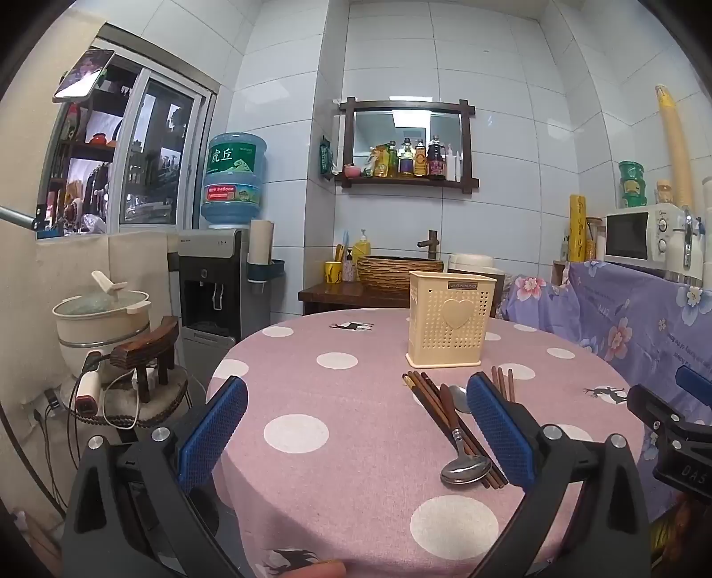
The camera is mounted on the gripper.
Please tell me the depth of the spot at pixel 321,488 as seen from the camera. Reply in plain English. About 18.8 centimeters from the camera.
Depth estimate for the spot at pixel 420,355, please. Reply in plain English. About 43.6 centimeters.
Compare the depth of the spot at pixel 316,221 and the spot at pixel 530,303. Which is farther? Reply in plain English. The spot at pixel 316,221 lies farther out.
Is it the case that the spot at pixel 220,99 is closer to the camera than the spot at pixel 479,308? no
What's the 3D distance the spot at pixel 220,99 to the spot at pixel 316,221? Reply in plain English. Best guess: 87.3 centimeters.
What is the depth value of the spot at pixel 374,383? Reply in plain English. The depth is 38.4 centimeters.
